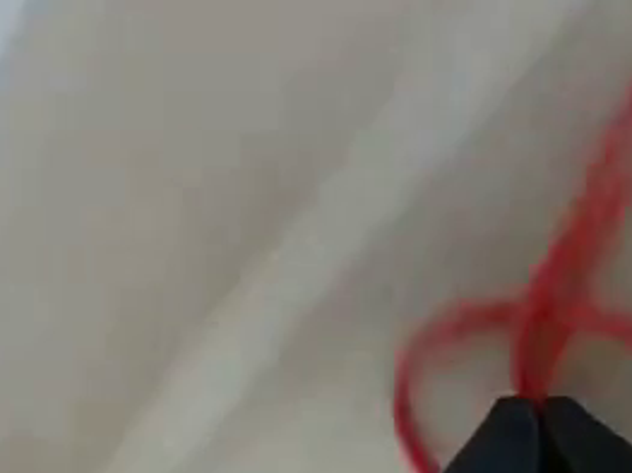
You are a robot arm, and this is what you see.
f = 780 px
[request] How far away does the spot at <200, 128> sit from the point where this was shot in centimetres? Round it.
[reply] 12
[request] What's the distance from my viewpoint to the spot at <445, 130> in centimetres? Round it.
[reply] 10
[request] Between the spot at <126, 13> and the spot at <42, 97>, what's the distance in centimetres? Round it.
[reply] 2
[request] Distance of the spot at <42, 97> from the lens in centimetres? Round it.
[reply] 12
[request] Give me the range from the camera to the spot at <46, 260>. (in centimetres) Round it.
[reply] 13
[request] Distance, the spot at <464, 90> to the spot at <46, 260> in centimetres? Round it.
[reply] 7
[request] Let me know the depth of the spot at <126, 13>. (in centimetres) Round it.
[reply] 12
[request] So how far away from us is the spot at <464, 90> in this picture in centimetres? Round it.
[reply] 10
